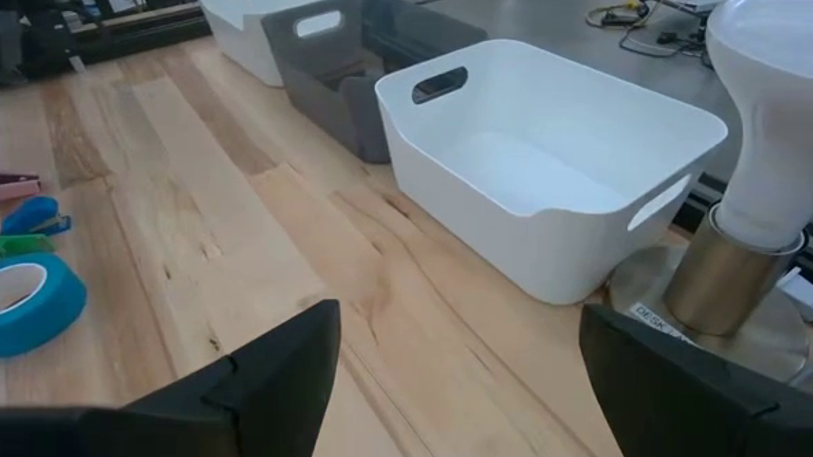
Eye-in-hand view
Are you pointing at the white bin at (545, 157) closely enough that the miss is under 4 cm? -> no
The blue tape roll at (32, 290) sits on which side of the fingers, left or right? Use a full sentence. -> The blue tape roll at (32, 290) is positioned to the gripper's left.
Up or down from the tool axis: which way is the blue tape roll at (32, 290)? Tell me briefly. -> Move down.
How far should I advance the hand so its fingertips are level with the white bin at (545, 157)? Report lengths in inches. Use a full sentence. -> The forward offset of the white bin at (545, 157) from the gripper's fingertips along the gripper's pointing direction is 11.2 in.
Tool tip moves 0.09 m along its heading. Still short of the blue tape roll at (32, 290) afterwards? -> yes
